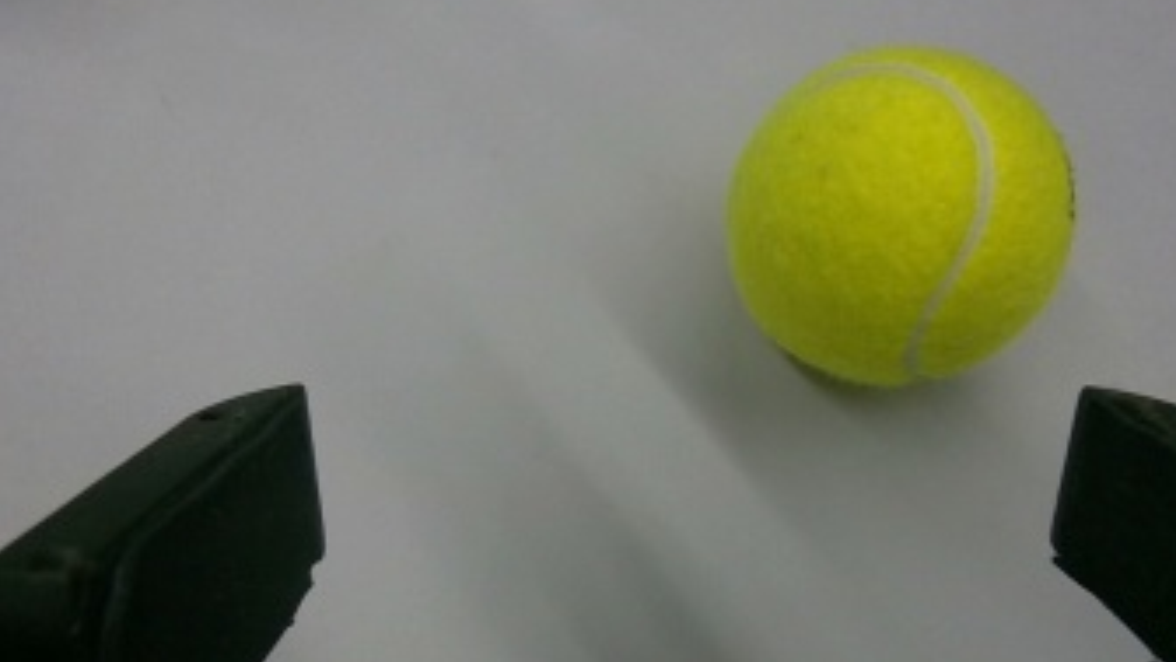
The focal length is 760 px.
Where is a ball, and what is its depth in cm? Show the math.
Location: (901, 211)
Edge pixels: (775, 340), (1023, 93)
Size in the image = √((1023 - 775)² + (340 - 93)²) = 350 px
True size ≈ 6.1 cm
Depth = focal length · true size / size in the image = 760 · 6.1 / 350 = 13.2 cm
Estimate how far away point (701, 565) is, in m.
0.16
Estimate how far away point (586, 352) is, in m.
0.18
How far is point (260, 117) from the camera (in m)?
0.20
